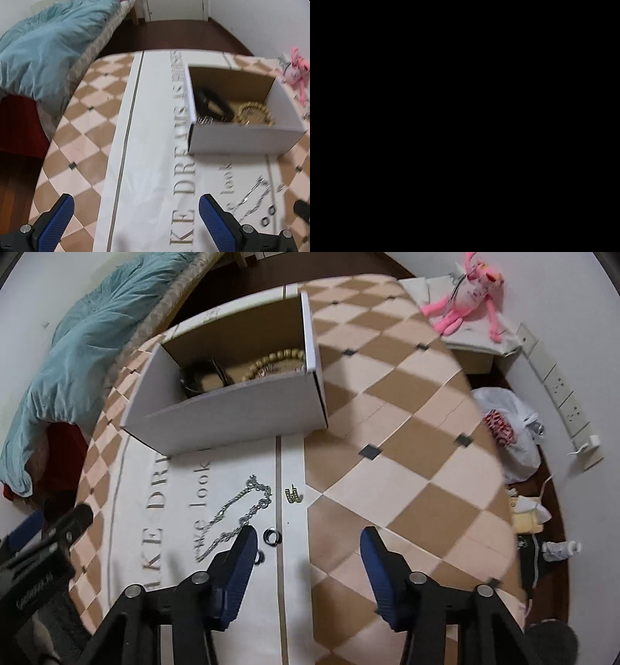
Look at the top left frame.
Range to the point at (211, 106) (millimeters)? About 273 millimeters.
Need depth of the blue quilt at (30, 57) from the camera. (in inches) About 11.1 inches.
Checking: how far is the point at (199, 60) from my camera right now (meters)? About 0.377 meters.
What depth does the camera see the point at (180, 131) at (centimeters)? About 24.8 centimeters.
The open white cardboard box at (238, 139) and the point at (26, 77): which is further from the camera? The point at (26, 77).
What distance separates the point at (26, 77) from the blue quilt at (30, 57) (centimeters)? About 5.5 centimeters.
